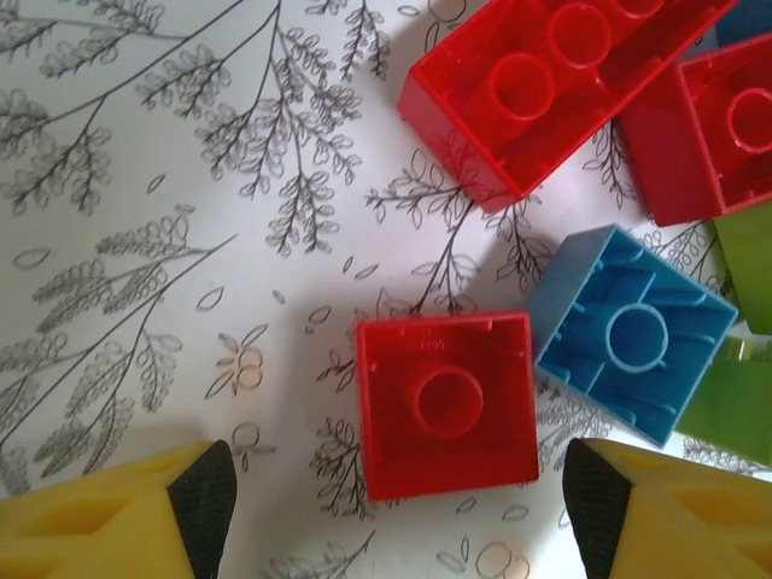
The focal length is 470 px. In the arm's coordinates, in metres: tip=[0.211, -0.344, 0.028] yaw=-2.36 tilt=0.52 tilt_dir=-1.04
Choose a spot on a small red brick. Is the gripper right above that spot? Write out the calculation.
Small red brick: pixel (446, 404)
Spot straight below the gripper: (399, 462)
Error right in the picture ≈ 0.008 m
Error up in the picture ≈ 0.011 m
Picture right, in the arm's axes = (cos(yaw), sin(yaw)) = (cos(-2.36), sin(-2.36)) = (-0.710, -0.704)
Picture up, in the arm's axes = (-sin(yaw), cos(yaw)) = (0.704, -0.710)
Move = error right * picture right + error up * picture up = 0.008 * (-0.710, -0.704) + 0.011 * (0.704, -0.710) = (0.002, -0.013) m
Goal = tip + move = (0.211, -0.344) + (0.002, -0.013) = (0.213, -0.357) m
Length of the move = sqrt(0.002^2 + (-0.013)^2) = 0.013 m
Lined up (within 0.02 m)? 0.013 < 0.02, so yes
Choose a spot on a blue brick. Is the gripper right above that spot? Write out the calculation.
Blue brick: pixel (633, 332)
Spot straight below the gripper: (399, 462)
Error right in the picture ≈ 0.052 m
Error up in the picture ≈ 0.025 m
Picture right, in the arm's axes = (cos(yaw), sin(yaw)) = (cos(-2.36), sin(-2.36)) = (-0.710, -0.704)
Picture up, in the arm's axes = (-sin(yaw), cos(yaw)) = (0.704, -0.710)
Move = error right * picture right + error up * picture up = 0.052 * (-0.710, -0.704) + 0.025 * (0.704, -0.710) = (-0.019, -0.054) m
Goal = tip + move = (0.211, -0.344) + (-0.019, -0.054) = (0.192, -0.398) m
Length of the move = sqrt((-0.019)^2 + (-0.054)^2) = 0.057 m
Lined up (within 0.02 m)? 0.057 >= 0.02, so no
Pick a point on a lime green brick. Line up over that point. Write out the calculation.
Lime green brick: pixel (738, 411)
Spot straight below the gripper: (399, 462)
Error right in the picture ≈ 0.070 m
Error up in the picture ≈ 0.008 m
Picture right, in the arm's axes = (cos(yaw), sin(yaw)) = (cos(-2.36), sin(-2.36)) = (-0.710, -0.704)
Picture up, in the arm's axes = (-sin(yaw), cos(yaw)) = (0.704, -0.710)
Move = error right * picture right + error up * picture up = 0.070 * (-0.710, -0.704) + 0.008 * (0.704, -0.710) = (-0.044, -0.055) m
Goal = tip + move = (0.211, -0.344) + (-0.044, -0.055) = (0.167, -0.399) m
Length of the move = sqrt((-0.044)^2 + (-0.055)^2) = 0.070 m
Lined up to begin with (within 0.02 m)? 0.070 >= 0.02, so no
